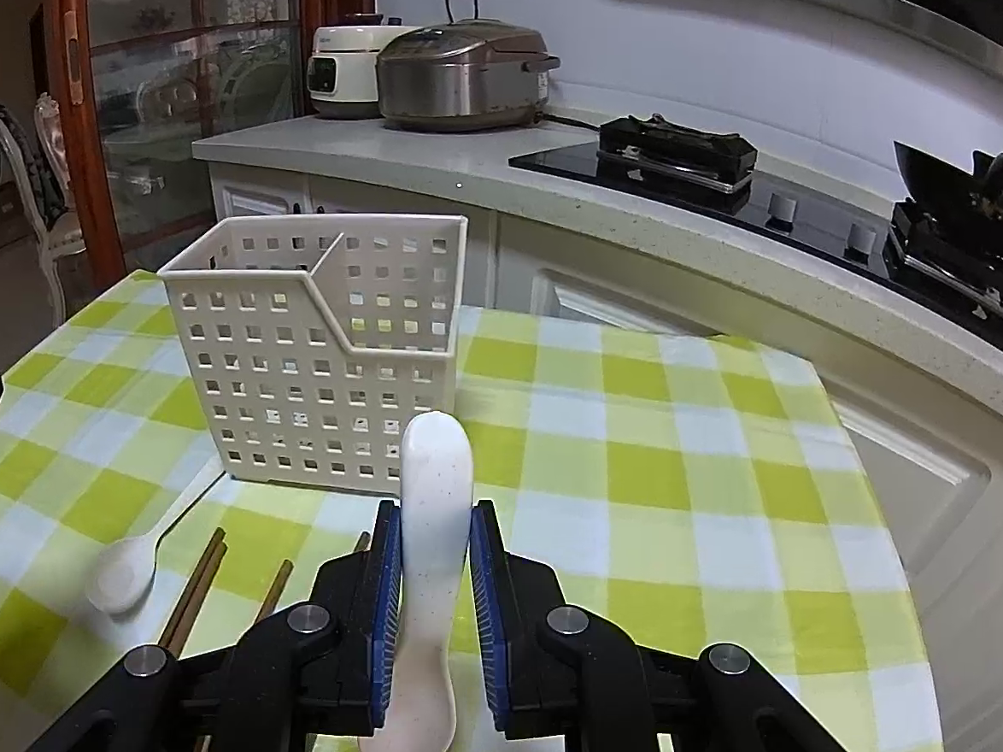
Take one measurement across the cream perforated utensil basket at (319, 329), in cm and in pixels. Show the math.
Actual size ≈ 16.0 cm
Edges: (306, 484), (314, 214)
Apparent size = sqrt((314 - 306)^2 + (484 - 214)^2) = 270 px
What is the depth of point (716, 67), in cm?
77.1
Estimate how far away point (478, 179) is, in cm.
59.3
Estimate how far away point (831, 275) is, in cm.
39.1
